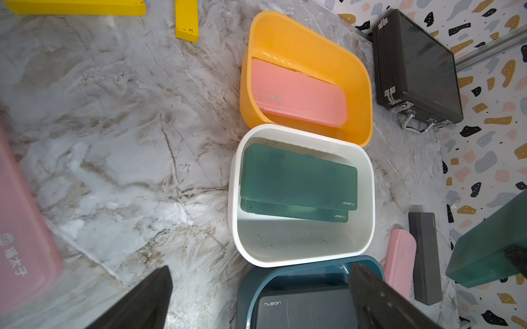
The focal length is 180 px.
How far is the green case at pixel x=284, y=177 from me, looking through this camera? Give it in cm. Format: JSON
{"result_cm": 24.8}
I want to know the distance between the gripper fingertips and the pink case at pixel x=291, y=95. Give it in cm. Format: JSON
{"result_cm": 27.9}
side-to-side offset of the green case at pixel x=284, y=177 from fingertips
Give it in cm. Format: JSON Count right as positive.
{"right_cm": 3.2}
